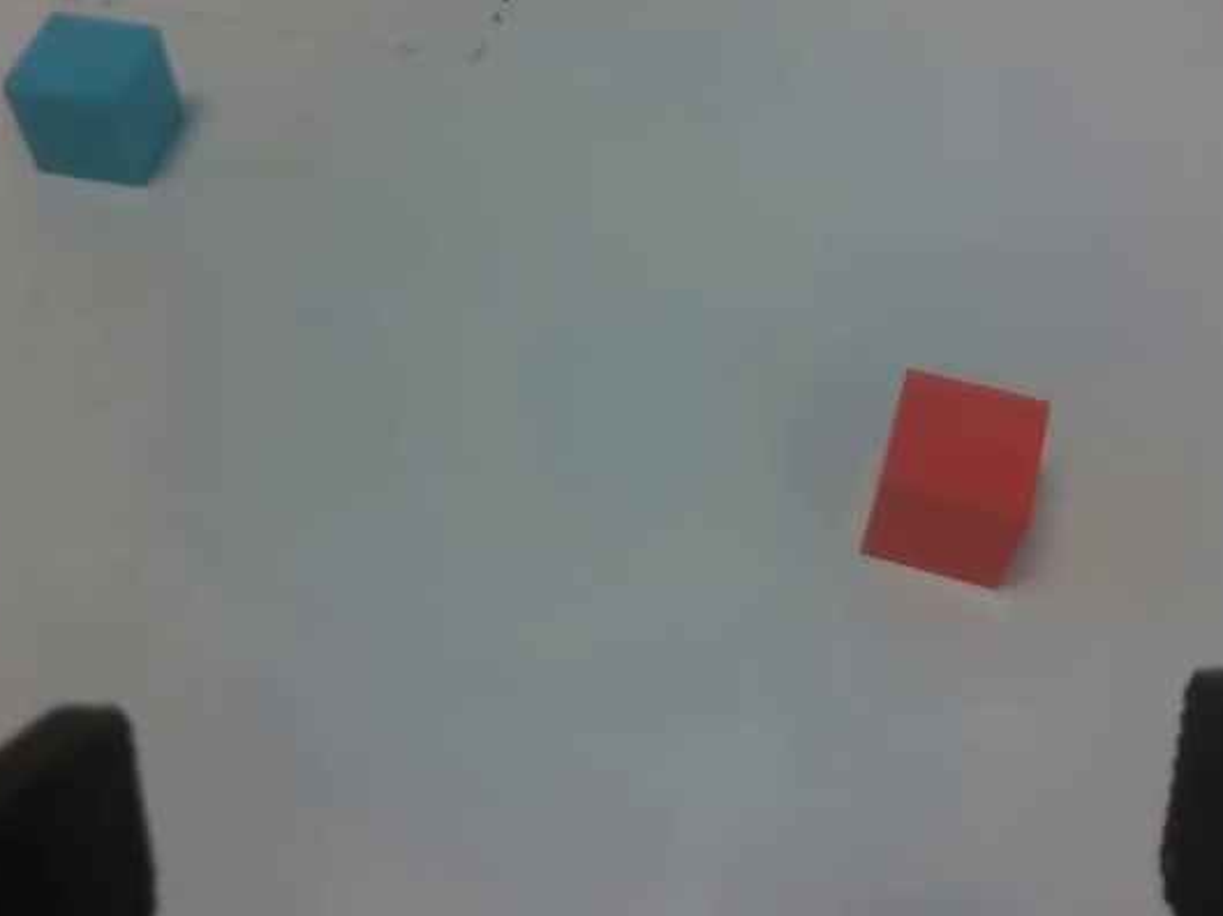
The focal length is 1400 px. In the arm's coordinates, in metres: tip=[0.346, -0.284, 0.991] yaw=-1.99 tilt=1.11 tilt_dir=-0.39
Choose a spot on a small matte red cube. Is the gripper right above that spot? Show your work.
Small matte red cube: at (958, 482)
Going straight down, the gripper lands: below the picture
Offset right in the picture ~ 0.096 m
Offset up in the picture ~ 0.178 m
Picture right, in the arm's axes = (cos(yaw), sin(yaw)) = (cos(-1.99), sin(-1.99)) = (-0.407, -0.913)
Picture up, in the arm's axes = (-sin(yaw), cos(yaw)) = (0.913, -0.407)
Move = offset right * picture right + offset up * picture up = 0.096 * (-0.407, -0.913) + 0.178 * (0.913, -0.407) = (0.123, -0.160) m
Target = tip + move = (0.346, -0.284) + (0.123, -0.160) = (0.469, -0.444) m
Distance to move = sqrt(0.123**2 + (-0.160)**2) = 0.202 m
Lined up (within 0.02 m)? 0.202 >= 0.02, so no
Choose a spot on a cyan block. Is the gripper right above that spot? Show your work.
Cyan block: at (91, 89)
Going straight down, the gripper lands: below the picture
Offset right in the picture ~ -0.173 m
Offset up in the picture ~ 0.346 m
Picture right, in the arm's axes = (cos(yaw), sin(yaw)) = (cos(-1.99), sin(-1.99)) = (-0.407, -0.913)
Picture up, in the arm's axes = (-sin(yaw), cos(yaw)) = (0.913, -0.407)
Move = offset right * picture right + offset up * picture up = -0.173 * (-0.407, -0.913) + 0.346 * (0.913, -0.407) = (0.386, 0.017) m
Target = tip + move = (0.346, -0.284) + (0.386, 0.017) = (0.732, -0.267) m
Distance to move = sqrt(0.386**2 + 0.017**2) = 0.386 m
Lined up (within 0.02 m)? 0.386 >= 0.02, so no
